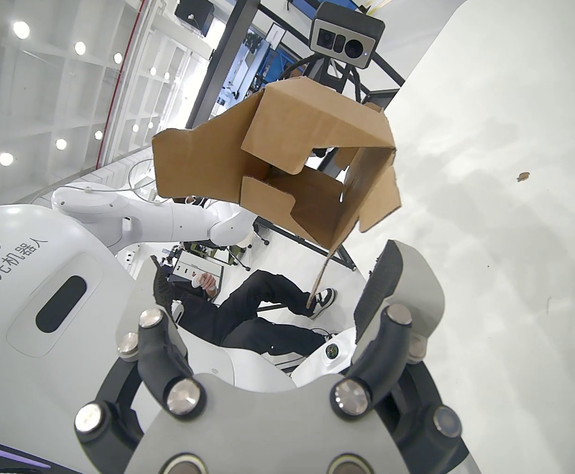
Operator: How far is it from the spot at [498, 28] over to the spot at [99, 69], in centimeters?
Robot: 549.3 centimeters.
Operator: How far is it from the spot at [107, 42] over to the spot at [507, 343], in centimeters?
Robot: 570.6 centimeters.
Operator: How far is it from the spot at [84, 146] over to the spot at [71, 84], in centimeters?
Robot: 119.8 centimeters.
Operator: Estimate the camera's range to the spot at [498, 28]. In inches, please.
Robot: 13.4 inches.
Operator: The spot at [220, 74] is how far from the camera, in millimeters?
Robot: 787 millimeters.
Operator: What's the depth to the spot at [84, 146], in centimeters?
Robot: 405.8 centimeters.
